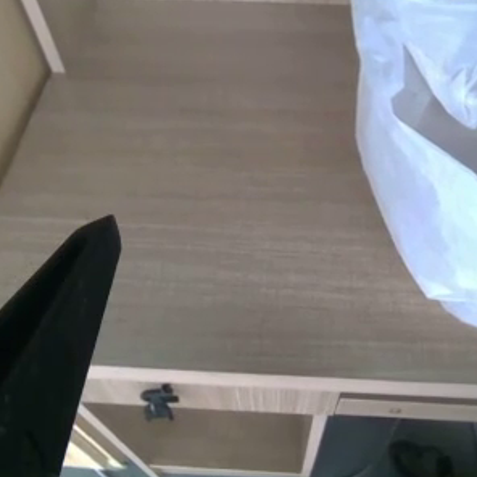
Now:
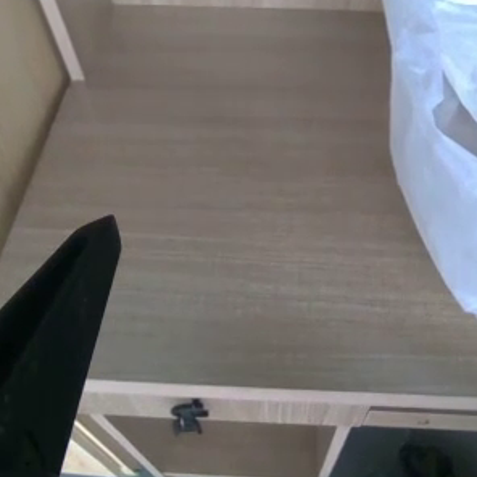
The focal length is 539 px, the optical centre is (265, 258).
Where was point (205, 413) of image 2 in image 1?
[175, 398]
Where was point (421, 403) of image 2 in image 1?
[384, 389]
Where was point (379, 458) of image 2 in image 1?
[364, 452]
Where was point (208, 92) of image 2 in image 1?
[187, 84]
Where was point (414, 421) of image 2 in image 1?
[386, 409]
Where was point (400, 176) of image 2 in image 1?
[365, 164]
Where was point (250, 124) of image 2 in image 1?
[227, 116]
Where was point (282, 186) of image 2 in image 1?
[256, 176]
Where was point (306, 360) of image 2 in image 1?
[272, 345]
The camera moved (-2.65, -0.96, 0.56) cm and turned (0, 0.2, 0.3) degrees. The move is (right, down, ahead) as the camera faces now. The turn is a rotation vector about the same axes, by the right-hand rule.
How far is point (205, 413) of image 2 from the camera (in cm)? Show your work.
Same point in image 1: (175, 398)
Lens distortion: small
Corrected for the turn = (175, 398) rotated by (0, -0.2, -0.3) degrees = (174, 399)
Shift in x = 174 − 205 = -31 px
Pixels from centre = 174 − 265 = -91 px
Depth = (focal length × move right − pixels from centre × move ahead) ÷ shift = (539 × (-2.65) − (-91) × 0.56) ÷ (-31) = (-1428.35 − (-50.96)) ÷ (-31) = -1377.39 ÷ (-31) = 44.4 cm
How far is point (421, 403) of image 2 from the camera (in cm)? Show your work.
Same point in image 1: (384, 389)
Lens distortion: small
Corrected for the turn = (384, 389) rotated by (0, -0.2, -0.3) degrees = (383, 388)
Shift in x = 383 − 421 = -38 px
Pixels from centre = 383 − 265 = 118 px
Depth = (focal length × move right − pixels from centre × move ahead) ÷ shift = (539 × (-2.65) − 118 × 0.56) ÷ (-38) = (-1428.35 − 66.08) ÷ (-38) = -1494.43 ÷ (-38) = 39.3 cm
